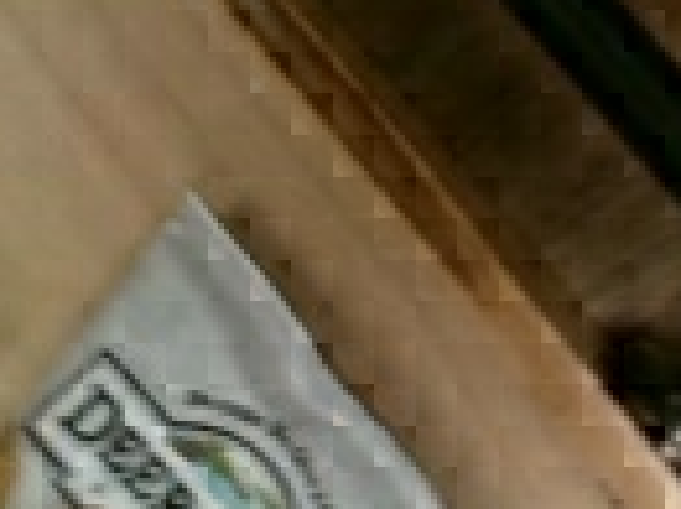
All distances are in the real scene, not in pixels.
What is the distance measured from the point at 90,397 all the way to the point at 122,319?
2.0 cm

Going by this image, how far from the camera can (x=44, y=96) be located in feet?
1.493

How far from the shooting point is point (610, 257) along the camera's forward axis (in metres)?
0.428

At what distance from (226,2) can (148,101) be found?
0.097 m

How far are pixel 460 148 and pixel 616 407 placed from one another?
125 mm

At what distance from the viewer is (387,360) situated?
0.427 metres

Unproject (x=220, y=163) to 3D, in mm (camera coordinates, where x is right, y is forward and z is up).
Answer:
(-32, 441, 25)

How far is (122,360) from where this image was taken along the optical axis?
41.9 centimetres

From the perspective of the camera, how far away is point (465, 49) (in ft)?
1.440

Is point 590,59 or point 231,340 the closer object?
point 590,59

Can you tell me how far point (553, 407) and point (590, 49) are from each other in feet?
0.274

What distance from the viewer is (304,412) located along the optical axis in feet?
1.352

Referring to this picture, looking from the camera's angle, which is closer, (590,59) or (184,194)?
(590,59)

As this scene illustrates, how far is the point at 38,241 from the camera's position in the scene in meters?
0.454

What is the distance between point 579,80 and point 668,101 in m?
0.021

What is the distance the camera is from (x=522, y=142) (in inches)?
17.11

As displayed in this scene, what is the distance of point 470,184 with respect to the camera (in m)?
0.425

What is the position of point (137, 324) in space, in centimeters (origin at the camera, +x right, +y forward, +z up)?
(-5.0, 42.1, -1.7)

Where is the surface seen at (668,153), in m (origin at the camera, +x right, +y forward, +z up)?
(0.073, 0.356, 0.022)

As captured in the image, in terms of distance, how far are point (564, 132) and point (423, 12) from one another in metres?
0.051
